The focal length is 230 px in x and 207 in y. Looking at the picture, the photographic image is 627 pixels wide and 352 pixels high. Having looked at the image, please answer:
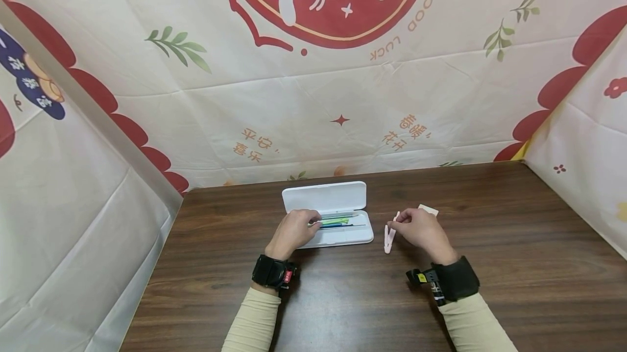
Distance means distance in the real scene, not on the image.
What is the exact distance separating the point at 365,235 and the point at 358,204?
0.274 feet

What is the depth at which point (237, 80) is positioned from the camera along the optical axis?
17.54 inches

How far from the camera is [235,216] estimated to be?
64.1cm

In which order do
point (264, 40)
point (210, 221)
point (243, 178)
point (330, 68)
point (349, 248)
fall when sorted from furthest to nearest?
1. point (243, 178)
2. point (210, 221)
3. point (349, 248)
4. point (330, 68)
5. point (264, 40)

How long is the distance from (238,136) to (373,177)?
39.8 cm

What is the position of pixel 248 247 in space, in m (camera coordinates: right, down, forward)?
(-0.136, 0.194, 0.569)

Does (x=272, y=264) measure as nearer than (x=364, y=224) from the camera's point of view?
Yes

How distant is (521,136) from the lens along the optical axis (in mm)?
605

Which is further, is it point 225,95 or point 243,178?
point 243,178

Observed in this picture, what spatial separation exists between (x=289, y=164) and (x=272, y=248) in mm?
286

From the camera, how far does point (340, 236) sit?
1.797 ft

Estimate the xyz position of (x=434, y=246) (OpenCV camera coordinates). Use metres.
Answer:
(0.218, 0.132, 0.391)

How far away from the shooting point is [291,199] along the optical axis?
0.57 meters

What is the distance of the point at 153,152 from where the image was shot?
617 millimetres

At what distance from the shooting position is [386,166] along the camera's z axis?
0.68 m

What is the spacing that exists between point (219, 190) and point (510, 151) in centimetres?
85.3

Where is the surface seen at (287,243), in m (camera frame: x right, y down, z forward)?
(-0.031, 0.142, 0.440)

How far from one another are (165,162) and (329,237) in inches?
19.59

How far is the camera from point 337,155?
2.065 ft

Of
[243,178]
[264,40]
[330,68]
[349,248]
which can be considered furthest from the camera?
[243,178]

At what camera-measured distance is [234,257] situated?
1.816 ft

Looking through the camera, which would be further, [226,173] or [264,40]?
[226,173]

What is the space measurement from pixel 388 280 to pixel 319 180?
353mm
